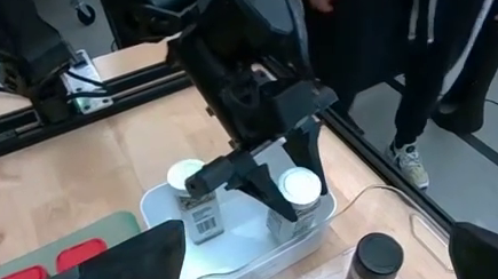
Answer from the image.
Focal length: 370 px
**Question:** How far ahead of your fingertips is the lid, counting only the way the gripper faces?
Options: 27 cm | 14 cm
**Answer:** 27 cm

